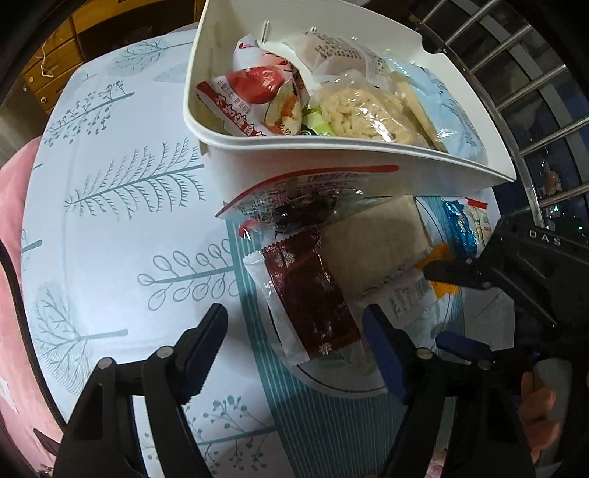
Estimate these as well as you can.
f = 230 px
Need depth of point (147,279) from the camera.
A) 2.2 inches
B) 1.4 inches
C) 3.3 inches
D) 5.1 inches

D

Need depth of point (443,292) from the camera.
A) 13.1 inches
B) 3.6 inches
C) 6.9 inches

C

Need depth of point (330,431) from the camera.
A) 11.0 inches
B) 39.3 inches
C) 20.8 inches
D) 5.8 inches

D

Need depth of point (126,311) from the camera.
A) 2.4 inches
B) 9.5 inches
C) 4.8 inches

C

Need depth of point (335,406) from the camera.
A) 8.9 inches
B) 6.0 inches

B

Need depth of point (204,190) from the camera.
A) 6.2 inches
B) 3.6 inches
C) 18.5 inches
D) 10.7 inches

A

